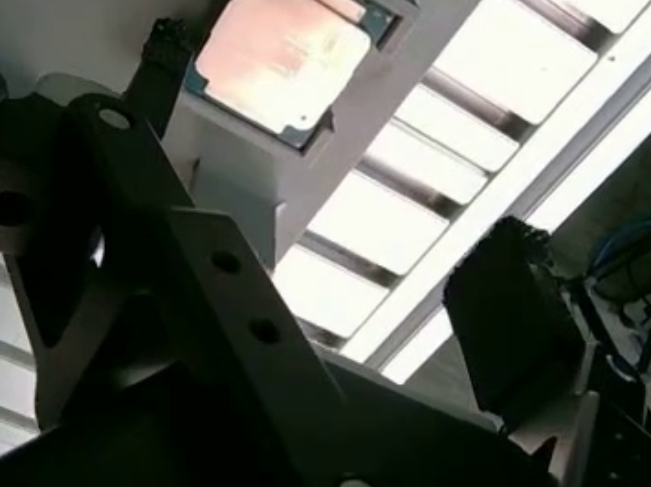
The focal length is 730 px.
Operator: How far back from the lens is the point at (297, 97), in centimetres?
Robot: 22.3 centimetres, roughly.
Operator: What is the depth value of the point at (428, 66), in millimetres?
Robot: That's 234 millimetres.
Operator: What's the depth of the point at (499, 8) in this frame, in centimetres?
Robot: Roughly 23.1 centimetres from the viewpoint.
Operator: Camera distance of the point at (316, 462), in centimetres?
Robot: Close to 6.6 centimetres.
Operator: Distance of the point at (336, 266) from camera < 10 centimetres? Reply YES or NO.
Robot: NO.
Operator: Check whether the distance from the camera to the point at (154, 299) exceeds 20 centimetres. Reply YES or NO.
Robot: NO.
